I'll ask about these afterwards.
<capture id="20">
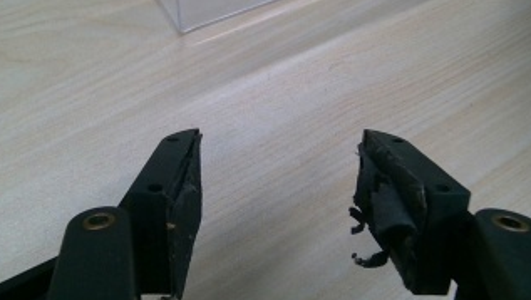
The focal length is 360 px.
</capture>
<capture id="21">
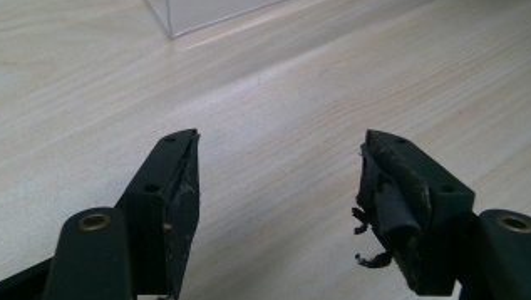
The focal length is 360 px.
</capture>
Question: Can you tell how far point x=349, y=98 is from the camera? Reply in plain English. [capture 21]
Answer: Around 17.1cm.

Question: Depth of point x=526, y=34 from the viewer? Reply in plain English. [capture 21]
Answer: About 21.3cm.

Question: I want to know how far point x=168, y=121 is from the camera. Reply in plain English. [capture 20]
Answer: 14.9cm or so.

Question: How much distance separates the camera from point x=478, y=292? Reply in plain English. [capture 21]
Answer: About 6.8cm from the camera.

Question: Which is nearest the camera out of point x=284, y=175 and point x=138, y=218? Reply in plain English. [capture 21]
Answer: The closer one is point x=138, y=218.

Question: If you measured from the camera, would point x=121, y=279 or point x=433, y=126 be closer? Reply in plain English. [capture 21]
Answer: It's point x=121, y=279.

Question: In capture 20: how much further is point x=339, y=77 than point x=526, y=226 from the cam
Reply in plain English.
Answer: Point x=339, y=77 sits 10.5cm further back.

